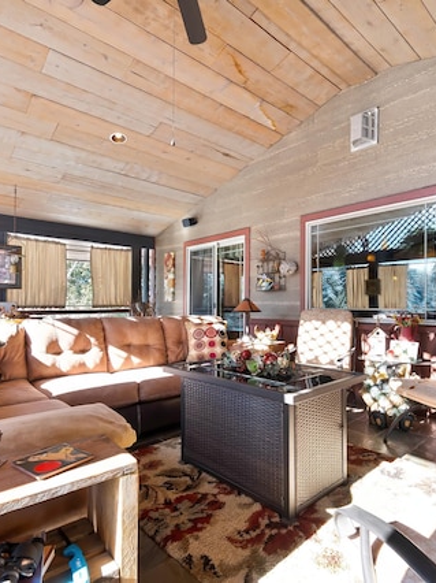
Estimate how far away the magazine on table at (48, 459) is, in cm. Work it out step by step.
Edges: (12, 463), (93, 456)
Physical size ≈ 25.8 cm
Size in pixels = √((93 - 12)² + (463 - 456)²) = 81 px
Focal length ≈ 360 px
Distance from the camera = focal length · physical size / size in pixels = 360 · 25.8 / 81 = 114.7 cm
